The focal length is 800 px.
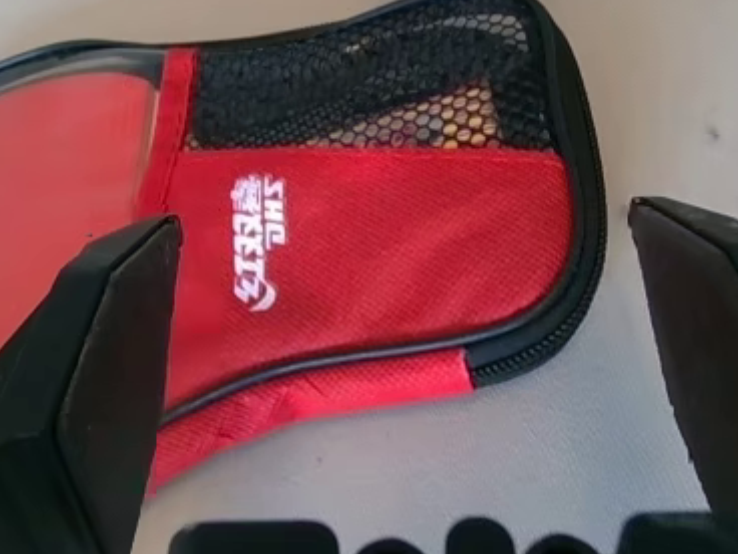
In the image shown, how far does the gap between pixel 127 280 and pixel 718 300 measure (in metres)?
0.071

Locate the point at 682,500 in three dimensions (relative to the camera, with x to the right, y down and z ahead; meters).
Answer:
(0.059, 0.041, 0.153)

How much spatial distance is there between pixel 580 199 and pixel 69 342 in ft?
0.376

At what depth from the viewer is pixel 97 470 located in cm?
8.6

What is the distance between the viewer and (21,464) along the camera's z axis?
0.076 metres

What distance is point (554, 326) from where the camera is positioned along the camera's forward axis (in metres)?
0.161

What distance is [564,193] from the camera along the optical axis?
169mm

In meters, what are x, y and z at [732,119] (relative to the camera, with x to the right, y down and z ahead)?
(0.088, -0.038, 0.190)

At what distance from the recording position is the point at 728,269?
0.302 feet

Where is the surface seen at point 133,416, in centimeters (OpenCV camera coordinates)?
(-2.9, 1.7, 9.9)

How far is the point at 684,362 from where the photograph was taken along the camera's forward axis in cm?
10.4

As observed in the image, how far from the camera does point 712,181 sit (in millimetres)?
183

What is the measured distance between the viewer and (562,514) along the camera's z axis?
15.7 cm

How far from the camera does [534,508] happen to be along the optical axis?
15.8cm
